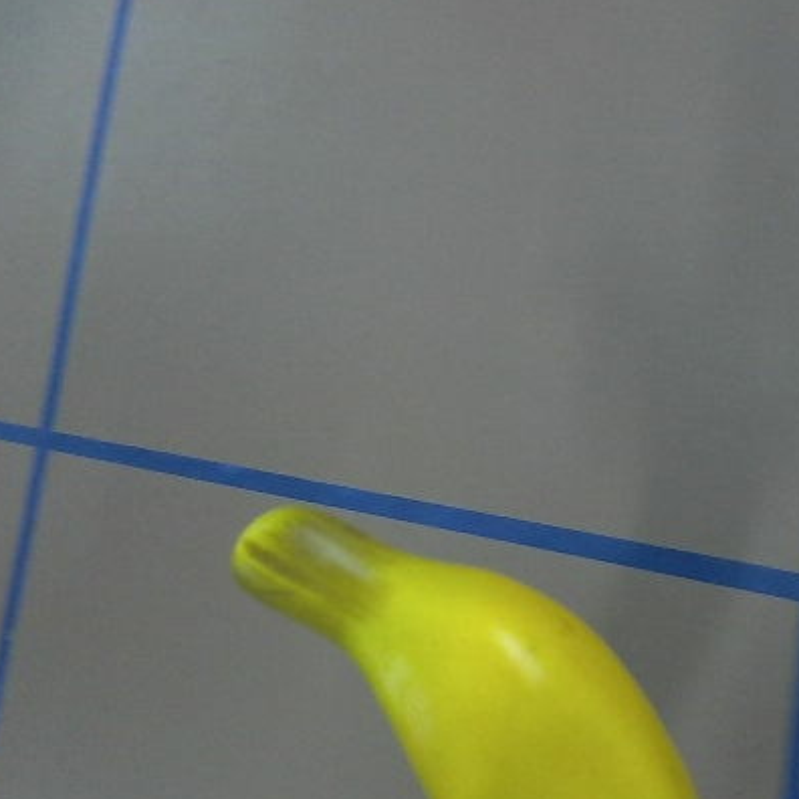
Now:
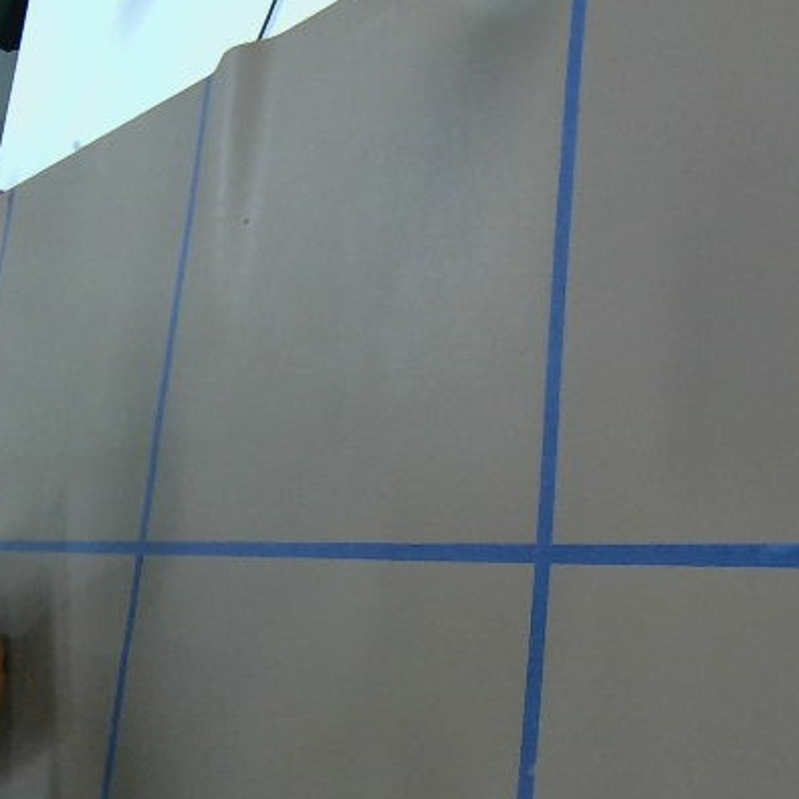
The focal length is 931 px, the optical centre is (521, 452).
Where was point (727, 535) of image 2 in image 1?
[246, 459]
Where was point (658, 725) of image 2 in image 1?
[162, 620]
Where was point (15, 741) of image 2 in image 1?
out of view
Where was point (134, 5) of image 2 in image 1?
out of view
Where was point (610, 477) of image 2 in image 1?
[160, 385]
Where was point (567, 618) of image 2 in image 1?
[102, 512]
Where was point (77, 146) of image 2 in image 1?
out of view
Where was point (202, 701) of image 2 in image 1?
out of view
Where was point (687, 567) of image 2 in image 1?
[209, 482]
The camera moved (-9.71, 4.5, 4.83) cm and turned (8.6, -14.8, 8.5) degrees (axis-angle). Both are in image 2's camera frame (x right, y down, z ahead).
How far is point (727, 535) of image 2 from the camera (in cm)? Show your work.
In image 1: (246, 459)
Lens distortion: small
With the camera's turn undone = (246, 459) rotated by (-8.6, 14.8, -8.5) degrees = (506, 619)
Shift in x = 506 - 727 = -221 px
Pixels from centre = 506 - 521 = -15 px
Depth = (focal length * move right - pixels from centre * move ahead) / shift = (931 * (-9.71) - (-15) * 4.83) / (-221) = (-9040.01 - (-72.45)) / (-221) = -8967.56 / (-221) = 40.6 cm
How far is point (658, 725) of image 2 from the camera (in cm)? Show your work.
In image 1: (162, 620)
Lens distortion: small
With the camera's turn undone = (162, 620) rotated by (-8.6, 14.8, -8.5) degrees = (447, 788)
Shift in x = 447 - 658 = -211 px
Pixels from centre = 447 - 521 = -74 px
Depth = (focal length * move right - pixels from centre * move ahead) / shift = (931 * (-9.71) - (-74) * 4.83) / (-211) = (-9040.01 - (-357.42)) / (-211) = -8682.59 / (-211) = 41.1 cm
